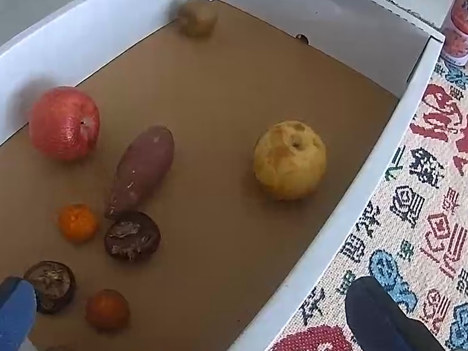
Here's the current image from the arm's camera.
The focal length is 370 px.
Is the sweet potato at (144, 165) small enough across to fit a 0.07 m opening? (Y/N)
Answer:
Y
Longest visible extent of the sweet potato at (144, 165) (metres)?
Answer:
0.089 m
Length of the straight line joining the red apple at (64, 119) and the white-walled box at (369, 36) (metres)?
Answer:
0.338 m
